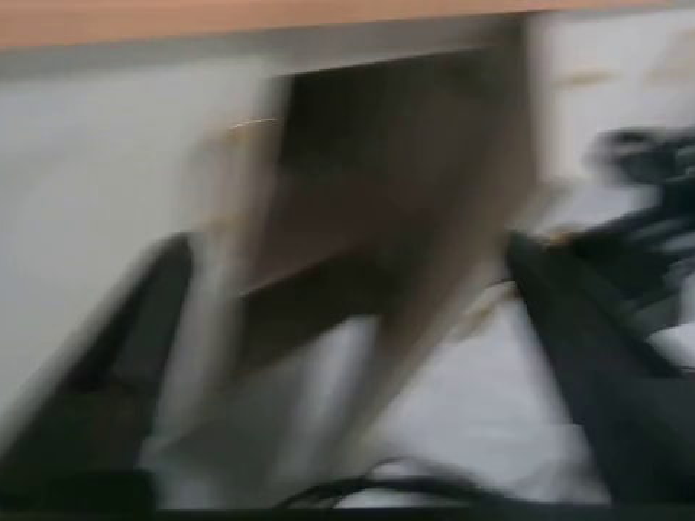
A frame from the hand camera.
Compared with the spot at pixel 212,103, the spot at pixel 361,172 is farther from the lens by 574 millimeters.
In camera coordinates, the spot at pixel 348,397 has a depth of 1014 millimeters.
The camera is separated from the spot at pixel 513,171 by 687 millimeters.
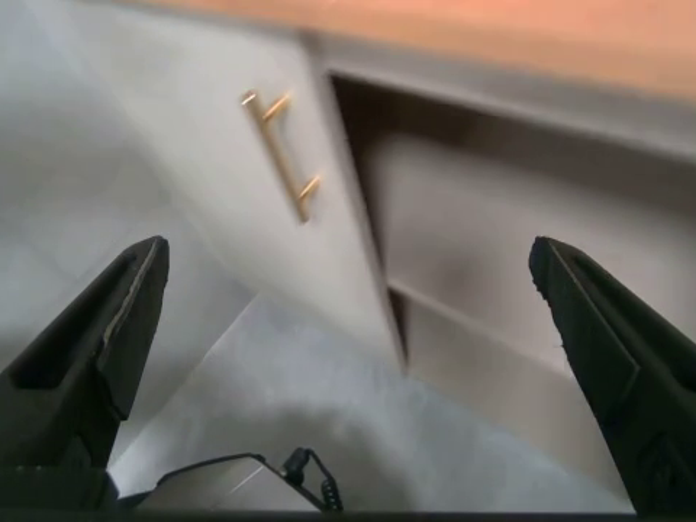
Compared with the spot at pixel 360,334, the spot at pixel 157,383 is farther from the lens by 214 millimeters.
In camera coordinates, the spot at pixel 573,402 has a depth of 740 millimeters.
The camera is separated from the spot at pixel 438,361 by 816 millimeters.
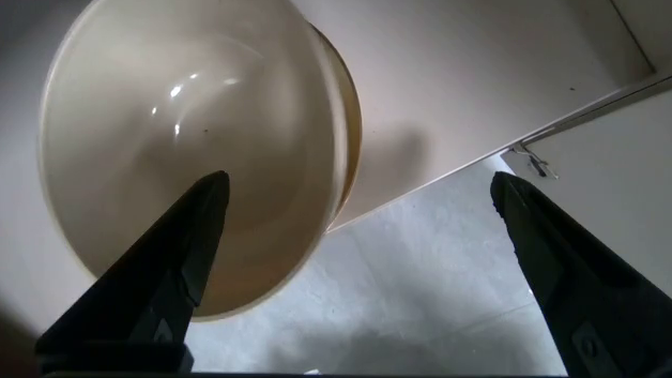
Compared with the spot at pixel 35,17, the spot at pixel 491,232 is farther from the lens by 284 millimeters.
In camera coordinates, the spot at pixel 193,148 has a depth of 180 millimeters.
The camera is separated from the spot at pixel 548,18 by 191 millimeters.
